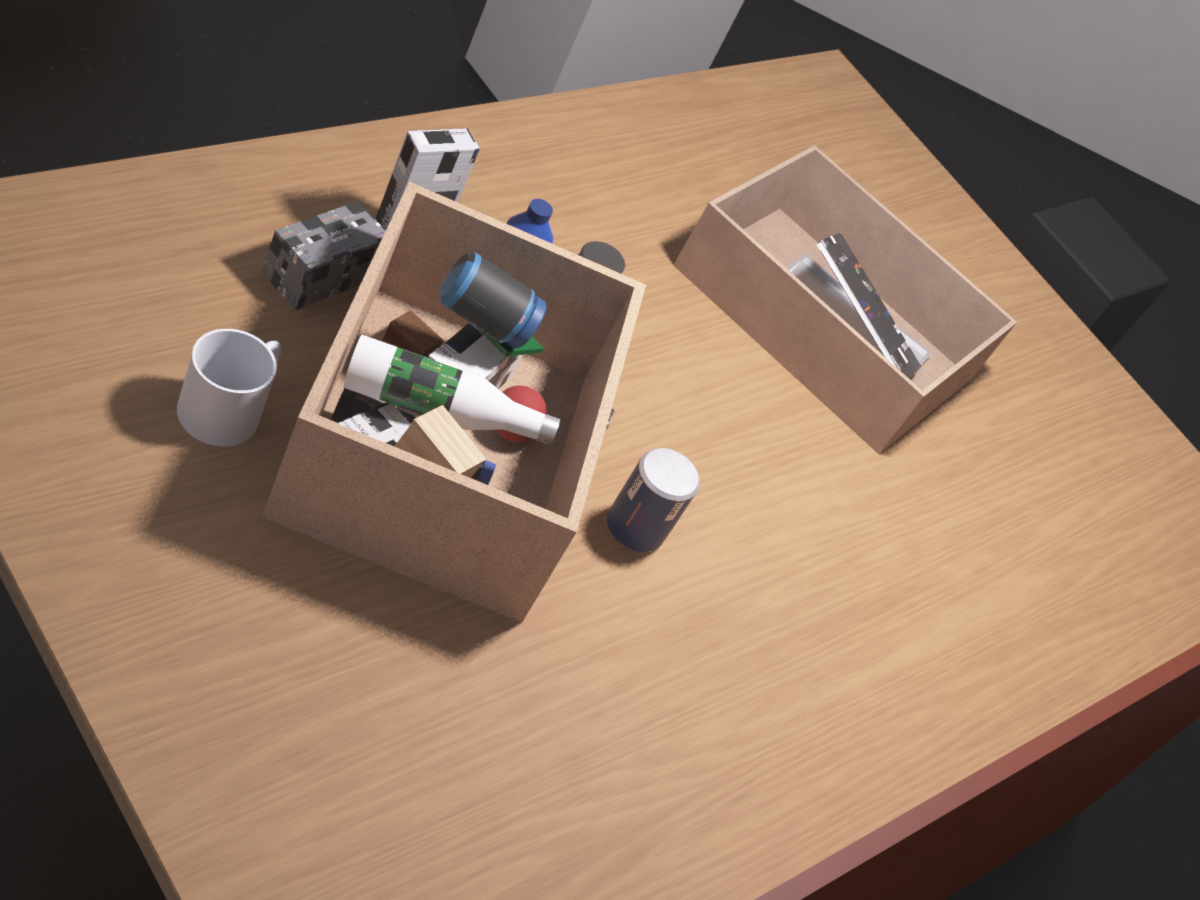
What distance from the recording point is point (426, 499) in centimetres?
169.3

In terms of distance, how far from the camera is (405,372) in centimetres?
176.8

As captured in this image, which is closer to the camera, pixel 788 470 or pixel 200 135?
pixel 788 470

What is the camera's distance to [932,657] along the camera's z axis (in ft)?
6.536

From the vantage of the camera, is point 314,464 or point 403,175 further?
point 403,175

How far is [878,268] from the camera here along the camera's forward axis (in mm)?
2372

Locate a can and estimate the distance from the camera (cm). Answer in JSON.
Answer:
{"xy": [653, 500], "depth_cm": 185.5}

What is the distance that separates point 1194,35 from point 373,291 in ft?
9.062

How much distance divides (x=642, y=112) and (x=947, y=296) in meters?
0.530

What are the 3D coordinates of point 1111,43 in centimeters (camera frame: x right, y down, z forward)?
(122.8, -97.6, 400.1)

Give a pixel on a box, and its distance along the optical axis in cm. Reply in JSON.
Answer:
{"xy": [322, 254], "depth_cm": 193.6}

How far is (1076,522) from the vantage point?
7.364ft

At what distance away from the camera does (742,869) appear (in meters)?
1.709

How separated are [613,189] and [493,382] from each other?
492 millimetres

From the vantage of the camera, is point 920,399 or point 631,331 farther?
point 920,399

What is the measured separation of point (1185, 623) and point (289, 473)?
1213 mm

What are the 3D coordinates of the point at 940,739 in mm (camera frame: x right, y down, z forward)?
(392, 333, 1916)

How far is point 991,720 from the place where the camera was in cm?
196.3

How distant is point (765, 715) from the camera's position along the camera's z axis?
184.5cm
